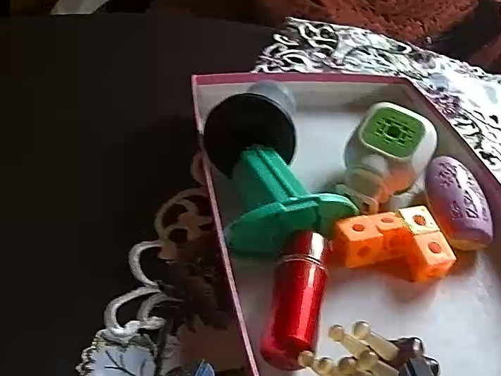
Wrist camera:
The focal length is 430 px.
Looking at the picture, what's the actual width of the red tube?
(1) 23mm
(2) 48mm
(1)
